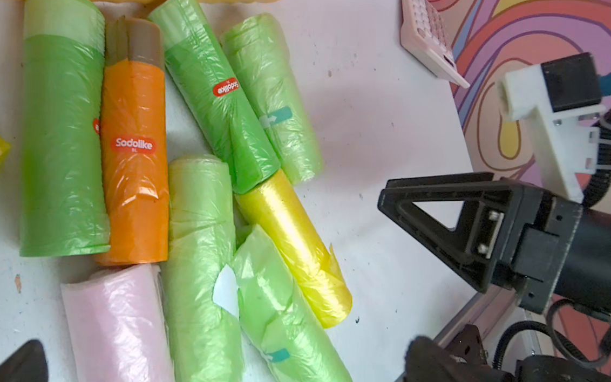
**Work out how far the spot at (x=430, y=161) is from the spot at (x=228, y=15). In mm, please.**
about 363 mm

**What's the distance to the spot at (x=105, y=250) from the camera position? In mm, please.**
about 186 mm

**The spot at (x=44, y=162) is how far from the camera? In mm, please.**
about 168 mm

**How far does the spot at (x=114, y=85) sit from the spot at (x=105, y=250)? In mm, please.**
about 94 mm

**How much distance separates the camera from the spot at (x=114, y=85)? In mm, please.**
about 200 mm

